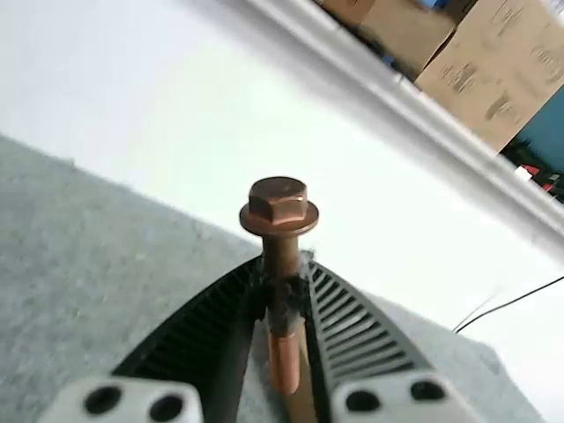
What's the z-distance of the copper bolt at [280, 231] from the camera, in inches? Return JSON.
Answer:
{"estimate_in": 4.3}
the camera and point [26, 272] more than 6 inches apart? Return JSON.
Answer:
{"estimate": true}
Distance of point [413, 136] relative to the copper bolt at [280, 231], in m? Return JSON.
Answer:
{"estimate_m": 0.435}
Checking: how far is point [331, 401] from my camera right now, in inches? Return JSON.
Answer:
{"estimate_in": 2.9}
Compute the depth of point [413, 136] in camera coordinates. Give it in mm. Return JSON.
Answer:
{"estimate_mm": 500}
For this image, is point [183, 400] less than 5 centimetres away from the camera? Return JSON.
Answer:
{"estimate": false}
